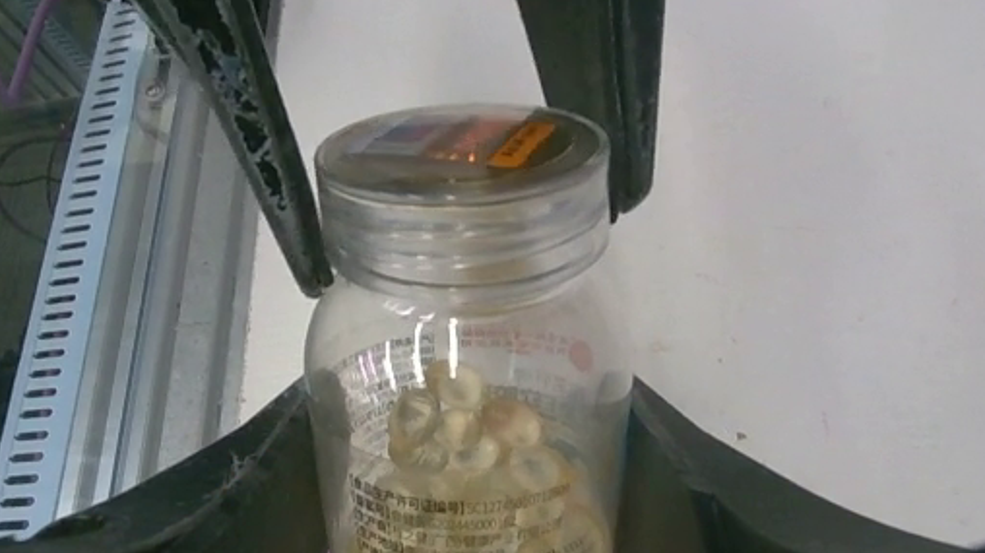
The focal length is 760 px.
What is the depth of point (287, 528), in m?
0.10
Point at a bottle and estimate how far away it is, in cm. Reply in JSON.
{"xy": [468, 365], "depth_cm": 9.8}
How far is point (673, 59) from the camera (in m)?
0.42
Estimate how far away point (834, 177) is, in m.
0.37
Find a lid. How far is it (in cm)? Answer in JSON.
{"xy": [454, 196], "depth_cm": 8.9}
